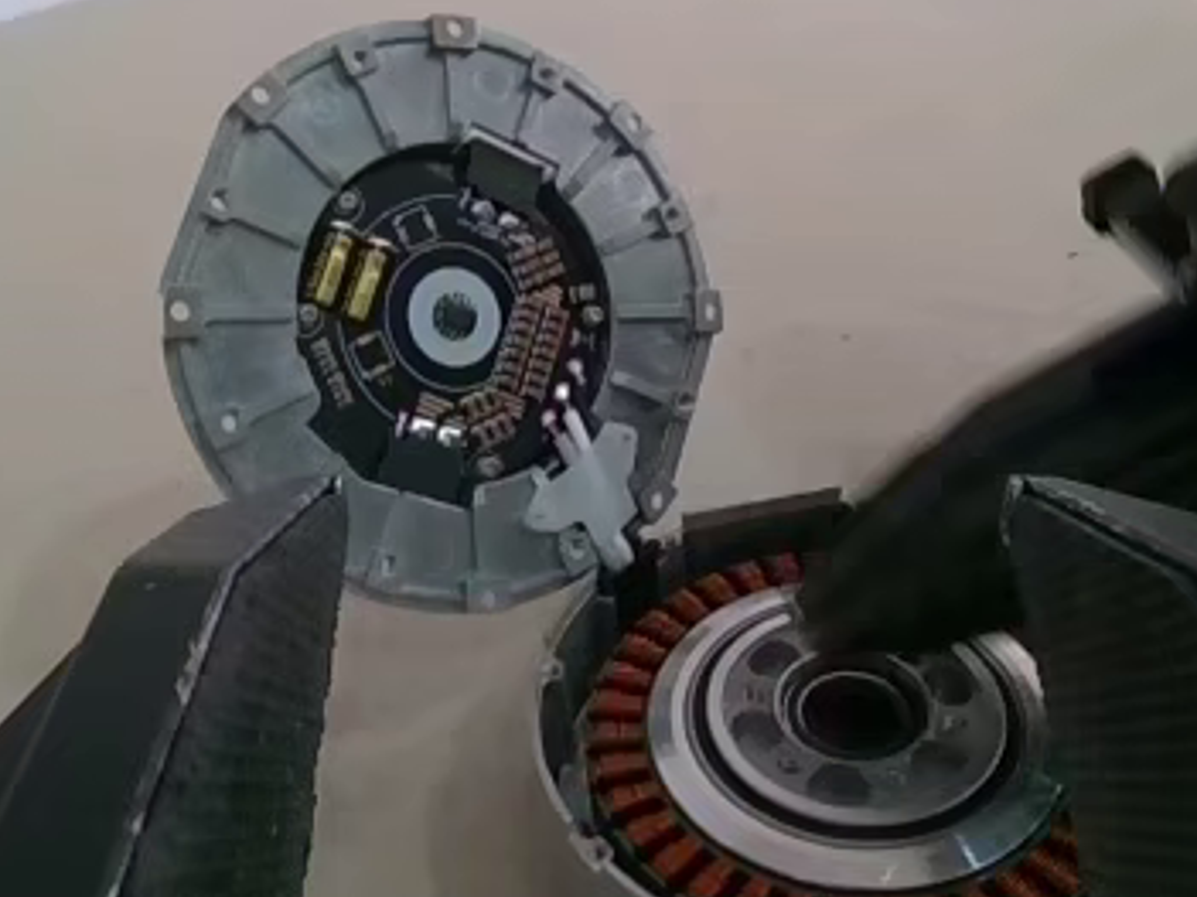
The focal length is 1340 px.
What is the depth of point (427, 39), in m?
0.178
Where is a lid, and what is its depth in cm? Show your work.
Position in the image: (441, 301)
Edges: (187, 219), (691, 408)
Size in pixels = √((691 − 187)² + (408 − 219)²) = 538 px
Physical size ≈ 7.5 cm
Depth = focal length × physical size / size in pixels = 1340 × 7.5 / 538 = 18.7 cm
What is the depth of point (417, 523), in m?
0.176
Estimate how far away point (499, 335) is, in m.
0.187
